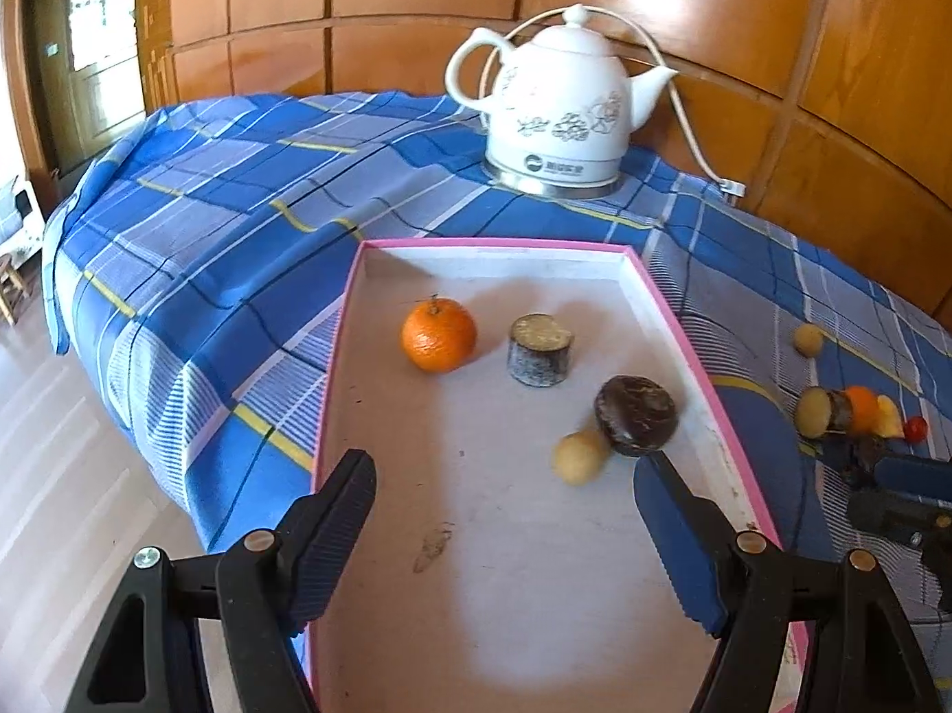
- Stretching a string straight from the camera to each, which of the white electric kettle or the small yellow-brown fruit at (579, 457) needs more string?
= the white electric kettle
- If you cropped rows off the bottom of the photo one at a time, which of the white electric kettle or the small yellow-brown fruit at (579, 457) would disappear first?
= the small yellow-brown fruit
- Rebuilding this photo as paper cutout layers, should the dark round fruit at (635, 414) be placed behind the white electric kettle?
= no
